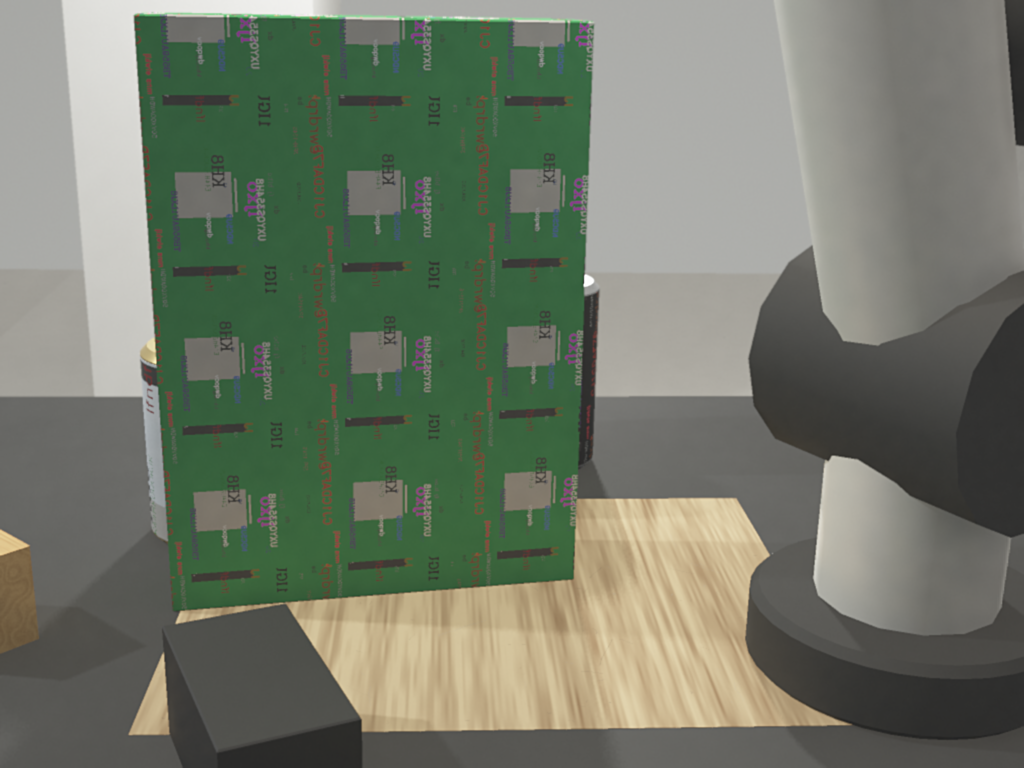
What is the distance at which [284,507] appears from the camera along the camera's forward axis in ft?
2.025

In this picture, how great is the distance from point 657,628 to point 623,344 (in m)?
3.551

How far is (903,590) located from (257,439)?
0.303 m

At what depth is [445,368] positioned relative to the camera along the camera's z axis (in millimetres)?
614

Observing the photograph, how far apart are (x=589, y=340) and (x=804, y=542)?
21.8 centimetres

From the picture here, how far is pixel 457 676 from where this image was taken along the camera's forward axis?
567mm

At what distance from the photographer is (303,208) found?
0.577 m

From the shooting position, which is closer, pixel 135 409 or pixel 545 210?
pixel 545 210

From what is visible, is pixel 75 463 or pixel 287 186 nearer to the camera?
pixel 287 186

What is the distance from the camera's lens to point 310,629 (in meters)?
0.607

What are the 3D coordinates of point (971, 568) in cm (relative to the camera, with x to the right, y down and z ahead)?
(19.4, 7.8, 53.2)

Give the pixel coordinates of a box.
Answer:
(365, 299)

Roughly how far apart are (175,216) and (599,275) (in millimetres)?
4654

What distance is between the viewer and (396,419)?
616 mm

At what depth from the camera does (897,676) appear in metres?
0.516

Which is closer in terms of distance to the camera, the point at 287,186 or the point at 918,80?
the point at 918,80

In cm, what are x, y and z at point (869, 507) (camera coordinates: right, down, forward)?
(15.2, 5.3, 53.7)

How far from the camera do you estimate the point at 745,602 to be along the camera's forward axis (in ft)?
2.109
